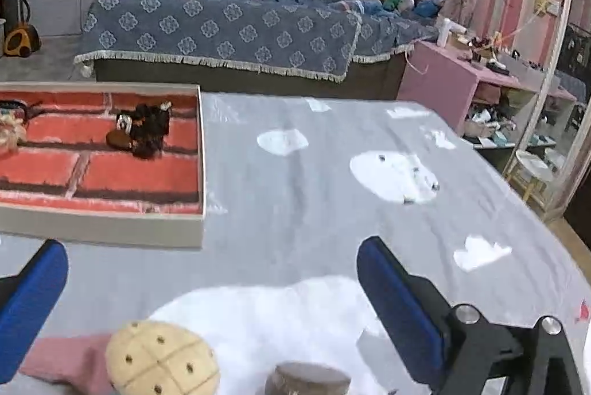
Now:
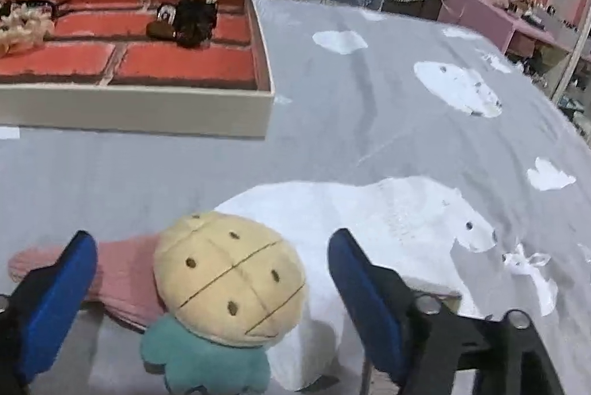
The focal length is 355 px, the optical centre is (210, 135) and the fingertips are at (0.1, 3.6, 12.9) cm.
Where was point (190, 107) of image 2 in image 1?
[137, 227]
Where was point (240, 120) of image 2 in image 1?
[180, 235]
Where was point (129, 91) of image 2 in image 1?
[88, 210]
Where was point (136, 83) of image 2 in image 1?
[96, 195]
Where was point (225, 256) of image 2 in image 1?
[152, 355]
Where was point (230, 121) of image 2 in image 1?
[171, 236]
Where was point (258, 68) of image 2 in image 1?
[200, 183]
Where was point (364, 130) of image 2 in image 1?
[291, 233]
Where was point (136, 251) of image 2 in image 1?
[93, 346]
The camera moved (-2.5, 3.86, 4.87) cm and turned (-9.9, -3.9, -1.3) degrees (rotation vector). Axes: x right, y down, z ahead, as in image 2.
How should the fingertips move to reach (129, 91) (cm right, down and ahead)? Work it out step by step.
Match in image 1: (88, 210)
Lens distortion: too large to triangulate
Depth by eye ≈ 20.4 cm
Right of the camera ≈ -4.8 cm
Down from the camera ≈ -2.6 cm
Offset = (right, down, depth) - fingertips = (-4.8, -2.6, 20.4) - (0.1, 3.6, 12.9) = (-4.9, -6.2, 7.5) cm
Between the fingers? no
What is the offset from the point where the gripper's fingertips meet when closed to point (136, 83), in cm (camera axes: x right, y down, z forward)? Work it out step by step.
Match in image 1: (96, 195)
Lens distortion: too large to triangulate
Depth by eye ≈ 27.1 cm
Right of the camera = (x - centre x) * depth / focal length = (136 - 210) * 27.1 / 355 = -5.6 cm
Down from the camera = (y - centre y) * depth / focal length = (83 - 135) * 27.1 / 355 = -4.0 cm
Offset = (right, down, depth) - fingertips = (-5.6, -4.0, 27.1) - (0.1, 3.6, 12.9) = (-5.7, -7.6, 14.2) cm
Between the fingers? no
